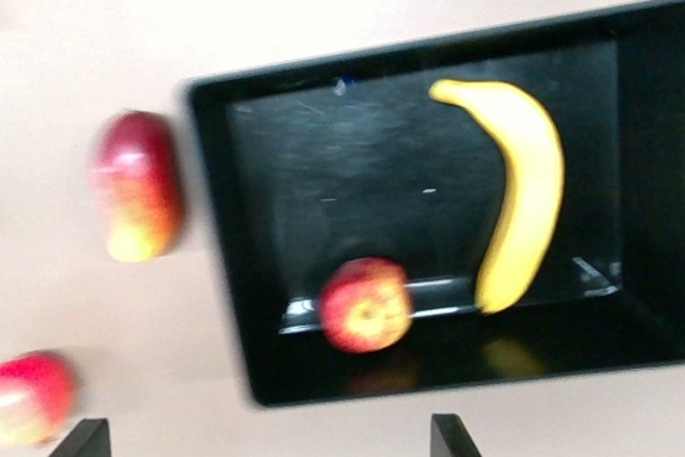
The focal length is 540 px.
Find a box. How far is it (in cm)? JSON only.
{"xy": [661, 161], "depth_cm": 38.0}
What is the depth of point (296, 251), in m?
0.47
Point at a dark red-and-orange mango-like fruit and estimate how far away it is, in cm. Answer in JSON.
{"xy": [139, 188], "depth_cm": 40.6}
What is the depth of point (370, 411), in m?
0.51
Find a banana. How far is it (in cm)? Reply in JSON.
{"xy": [527, 196], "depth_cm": 40.6}
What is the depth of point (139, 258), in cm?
44.0
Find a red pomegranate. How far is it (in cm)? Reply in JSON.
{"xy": [21, 398], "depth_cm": 46.4}
